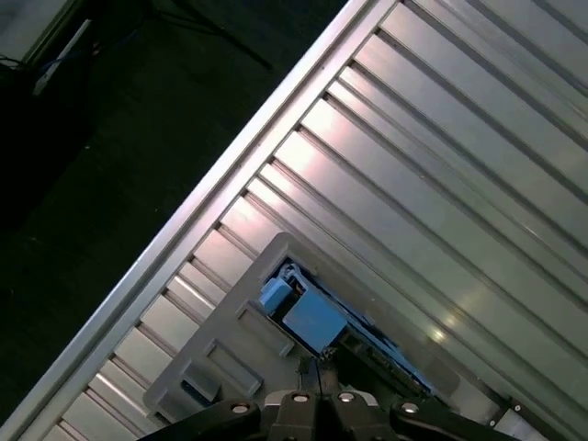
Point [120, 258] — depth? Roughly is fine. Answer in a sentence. That's 1144 mm.
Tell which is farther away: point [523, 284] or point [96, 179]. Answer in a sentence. Point [96, 179] is the farther one.
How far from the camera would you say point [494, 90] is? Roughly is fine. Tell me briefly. Estimated at 341 mm.
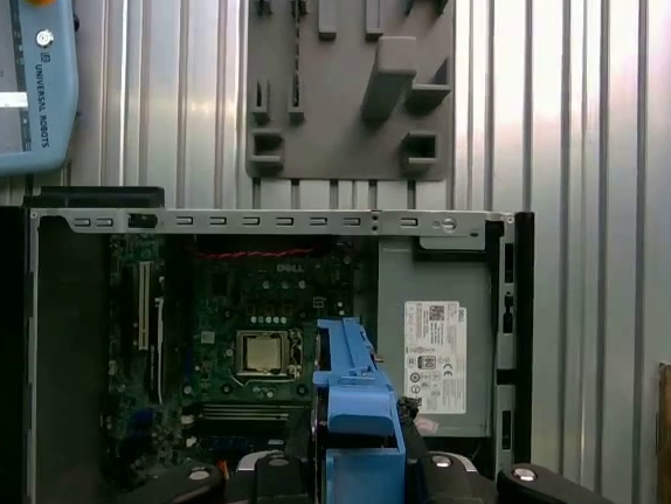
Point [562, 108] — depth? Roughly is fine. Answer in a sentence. That's 480 mm.
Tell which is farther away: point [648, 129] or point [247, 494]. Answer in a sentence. Point [648, 129] is the farther one.
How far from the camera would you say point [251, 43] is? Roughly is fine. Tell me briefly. Estimated at 463 mm.
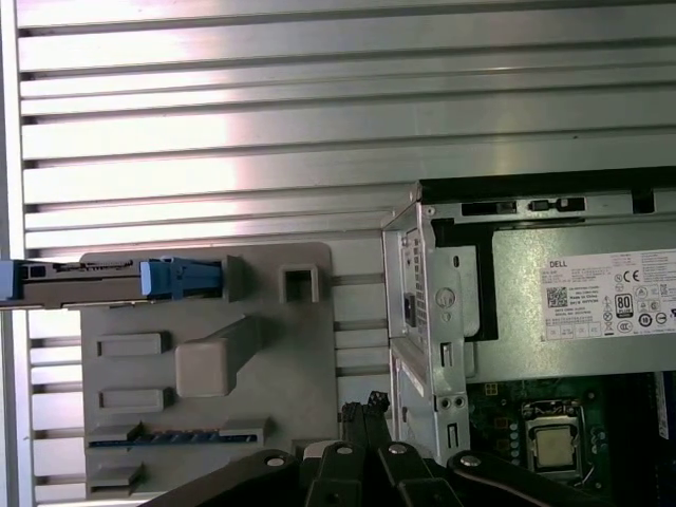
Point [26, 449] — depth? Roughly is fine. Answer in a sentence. That's 360 mm.
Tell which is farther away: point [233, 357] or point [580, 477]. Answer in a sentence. Point [580, 477] is the farther one.
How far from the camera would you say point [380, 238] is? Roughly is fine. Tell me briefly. Estimated at 369 mm.
